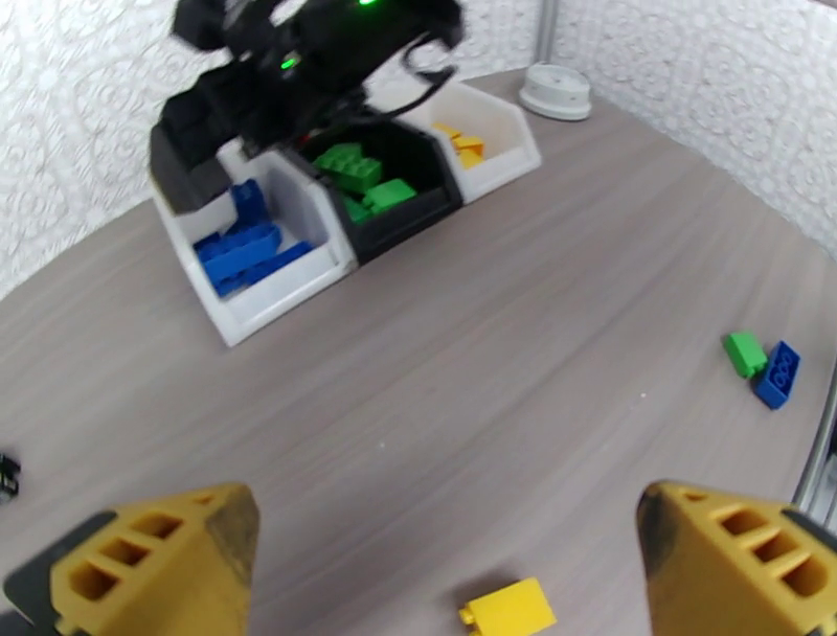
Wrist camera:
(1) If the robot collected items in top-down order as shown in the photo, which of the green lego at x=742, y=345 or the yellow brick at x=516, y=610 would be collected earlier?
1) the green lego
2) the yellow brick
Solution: 1
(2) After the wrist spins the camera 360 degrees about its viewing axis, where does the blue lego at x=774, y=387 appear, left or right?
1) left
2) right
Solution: 2
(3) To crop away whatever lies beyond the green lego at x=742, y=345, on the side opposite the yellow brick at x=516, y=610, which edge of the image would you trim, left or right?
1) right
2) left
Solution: 1
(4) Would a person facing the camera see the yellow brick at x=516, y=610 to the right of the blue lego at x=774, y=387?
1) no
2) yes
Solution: 2
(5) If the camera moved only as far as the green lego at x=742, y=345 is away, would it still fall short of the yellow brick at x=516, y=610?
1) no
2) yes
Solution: 1
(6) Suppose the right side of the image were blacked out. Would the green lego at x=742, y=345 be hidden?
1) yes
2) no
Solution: 1
